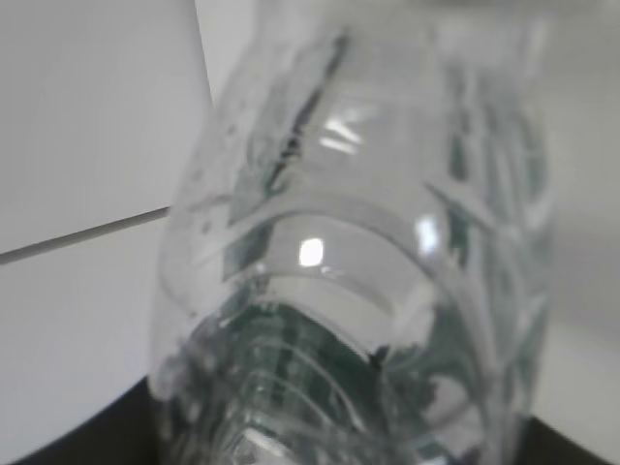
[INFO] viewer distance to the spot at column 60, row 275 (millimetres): 358
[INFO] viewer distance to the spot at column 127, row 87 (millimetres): 367
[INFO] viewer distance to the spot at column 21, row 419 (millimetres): 359
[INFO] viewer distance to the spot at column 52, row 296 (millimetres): 357
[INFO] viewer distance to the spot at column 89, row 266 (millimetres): 370
